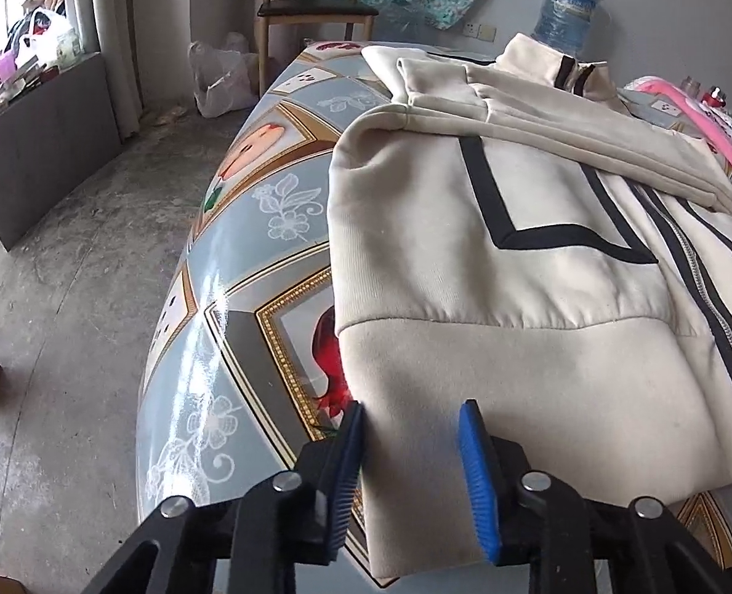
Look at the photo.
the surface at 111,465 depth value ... 517 millimetres
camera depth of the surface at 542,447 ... 115 millimetres
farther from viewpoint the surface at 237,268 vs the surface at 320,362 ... the surface at 237,268
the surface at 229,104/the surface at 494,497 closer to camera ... the surface at 494,497
